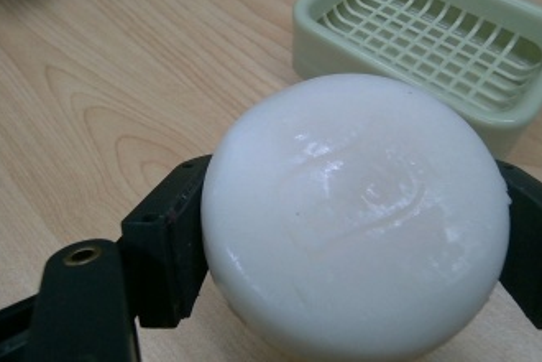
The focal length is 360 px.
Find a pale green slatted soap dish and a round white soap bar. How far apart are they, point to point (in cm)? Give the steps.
Pale green slatted soap dish: pixel (414, 25), depth ≈ 19.4 cm
Round white soap bar: pixel (355, 201), depth ≈ 6.8 cm
Offset in the image plane ≈ 9.5 cm
Depth offset = 19.4 − 6.8 = 12.6 cm
Straight-line distance = √(offset in the image plane² + depth offset²) = √(9.5² + 12.6²) = 15.8 cm
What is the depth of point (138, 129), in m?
0.18
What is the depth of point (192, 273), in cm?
7.4
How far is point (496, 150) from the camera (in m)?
0.15
